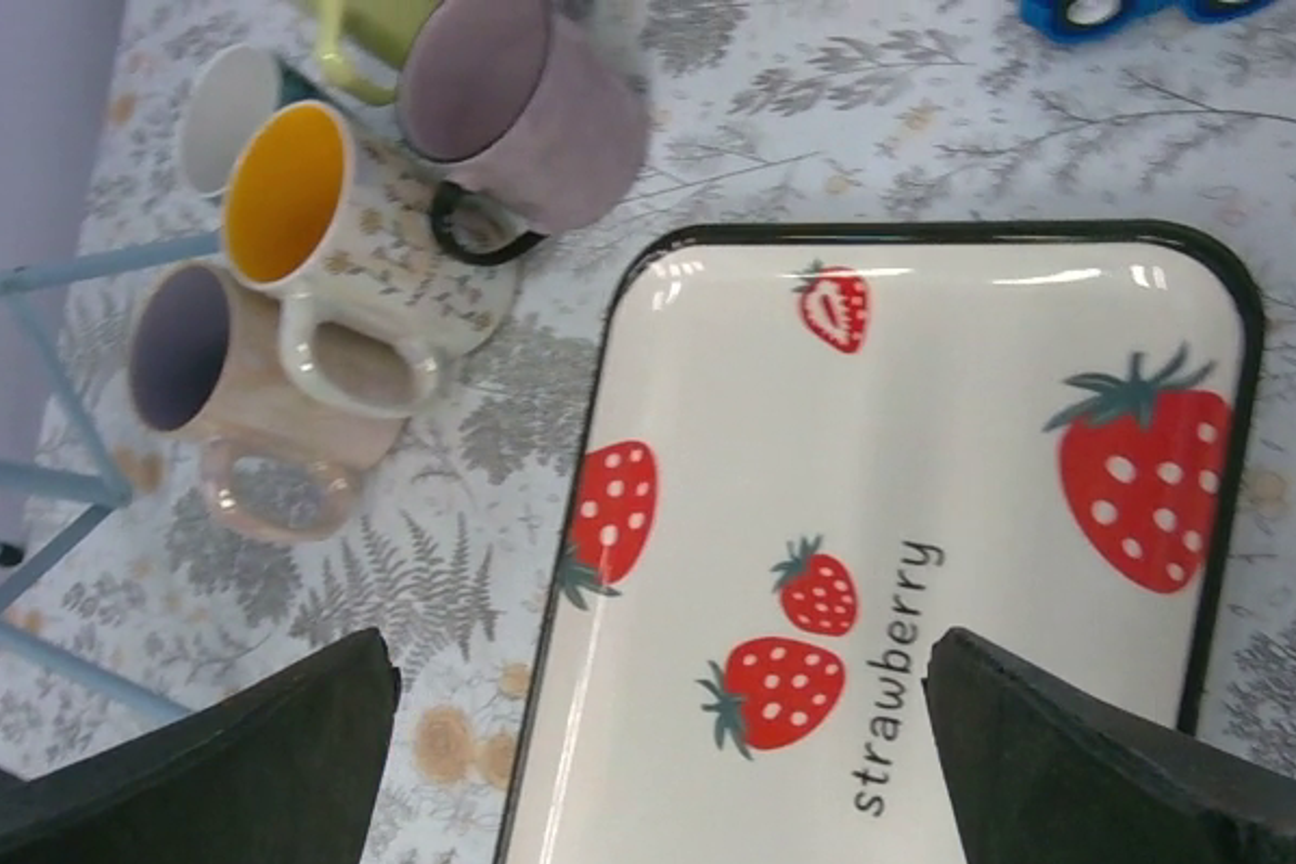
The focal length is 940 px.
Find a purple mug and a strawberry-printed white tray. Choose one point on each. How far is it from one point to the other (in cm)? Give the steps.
Purple mug: pixel (523, 118), depth ≈ 39.1 cm
Strawberry-printed white tray: pixel (919, 412), depth ≈ 37.4 cm
Difference in the image plane ≈ 20.4 cm
Depth difference = 39.1 − 37.4 = 1.7 cm
Total distance = √(difference in the image plane² + depth difference²) = √(20.4² + 1.7²) = 20.5 cm
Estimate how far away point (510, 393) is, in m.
0.488
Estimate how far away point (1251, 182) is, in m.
0.328
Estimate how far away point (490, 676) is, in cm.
47.0
